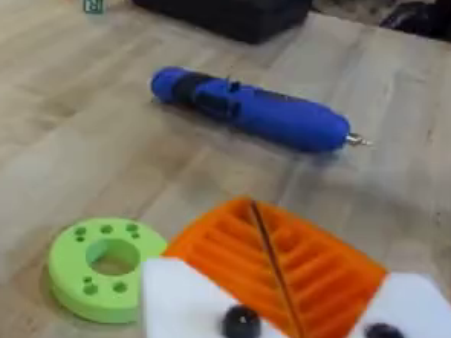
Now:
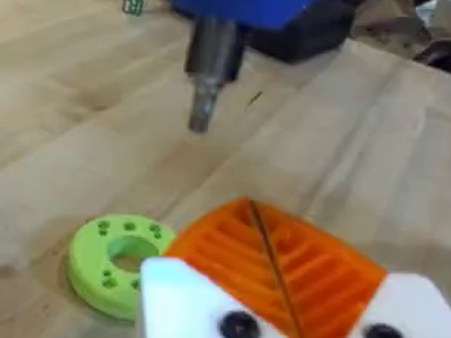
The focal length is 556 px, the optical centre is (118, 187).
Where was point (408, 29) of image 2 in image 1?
out of view
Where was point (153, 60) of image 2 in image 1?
[119, 57]
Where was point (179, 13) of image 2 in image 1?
[140, 6]
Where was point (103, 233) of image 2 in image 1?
[80, 239]
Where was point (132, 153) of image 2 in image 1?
[104, 155]
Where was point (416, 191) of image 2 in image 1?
[391, 158]
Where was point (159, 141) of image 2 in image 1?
[131, 139]
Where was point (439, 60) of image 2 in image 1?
[407, 21]
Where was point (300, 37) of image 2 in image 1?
[262, 17]
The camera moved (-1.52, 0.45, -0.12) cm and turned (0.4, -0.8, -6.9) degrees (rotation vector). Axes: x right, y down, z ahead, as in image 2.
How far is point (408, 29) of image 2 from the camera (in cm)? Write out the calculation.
Same point in image 1: out of view, so can't triangulate
Depth ≈ 146.7 cm
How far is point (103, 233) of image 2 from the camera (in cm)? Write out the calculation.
Same point in image 1: (80, 239)
Lens distortion: small
Without the rotation = (80, 239) rotated by (-0.4, 0.8, 6.9) degrees = (82, 238)
Shift in x = 82 - 103 = -21 px
Pixels from centre = 82 - 118 = -36 px
Depth = (focal length * move right - pixels from centre * move ahead) / shift = (556 * (-1.52) - (-36) * (-0.12)) / (-21) = (-845.12 - 4.32) / (-21) = -849.44 / (-21) = 40.4 cm
